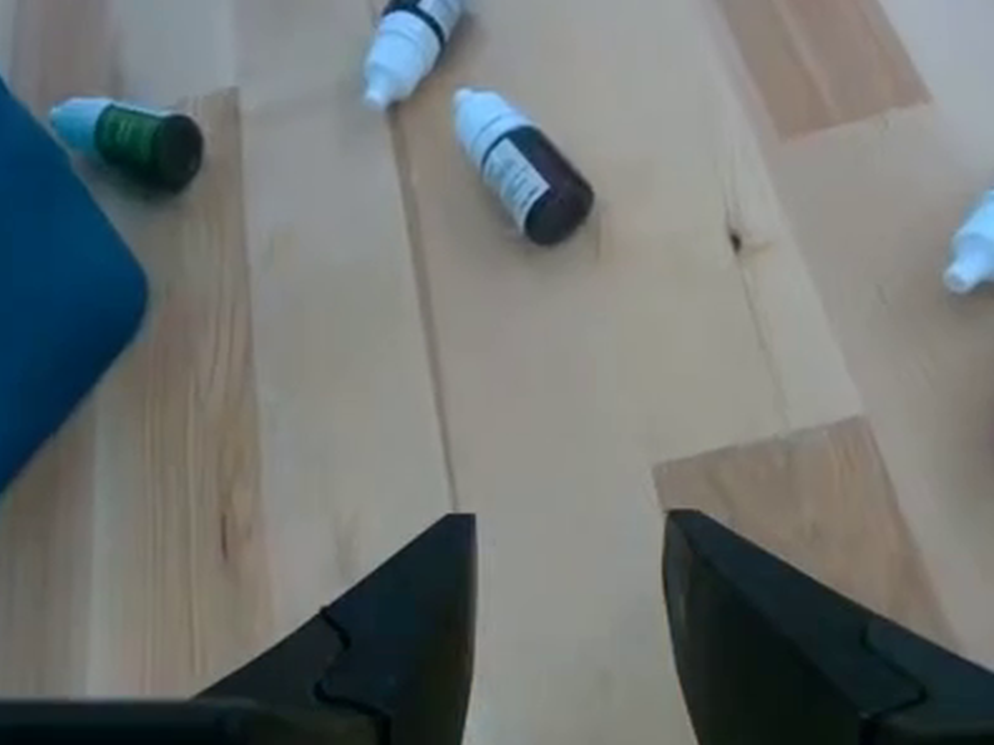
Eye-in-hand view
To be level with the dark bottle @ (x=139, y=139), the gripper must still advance 13.3 cm.
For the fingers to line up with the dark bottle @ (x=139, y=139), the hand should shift 10.8 cm to the left.
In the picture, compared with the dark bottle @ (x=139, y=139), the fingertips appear lower.
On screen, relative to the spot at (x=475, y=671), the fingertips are higher.
